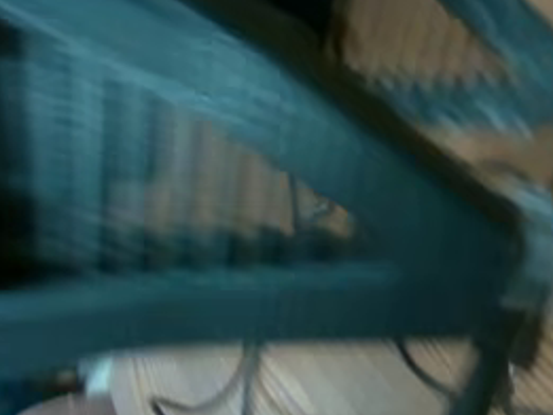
Q1. Tell me how far into the scene the spot at (490, 236) sits, measured from the camera. In inches, please.
A1. about 2.6 inches

Q2. If I'm looking through this camera, how far away is the spot at (524, 390)? In inches, please.
A2. about 14.2 inches

Q3. Give the depth of the spot at (60, 1) relative to the camera. In inches, please.
A3. about 2.6 inches

Q4. Estimate how far the spot at (477, 297) lies from the spot at (357, 142) in the physical scene. In inches, please.
A4. about 0.8 inches

Q5. what depth is the spot at (357, 142) at
In inches, please.
A5. about 2.6 inches

Q6. Depth of the spot at (153, 58) from the viewer? In inches, please.
A6. about 2.6 inches

Q7. dist the spot at (490, 236) to the spot at (153, 58)? In inches, please.
A7. about 1.4 inches

Q8. Find the depth of the spot at (202, 327). In inches, please.
A8. about 3.2 inches

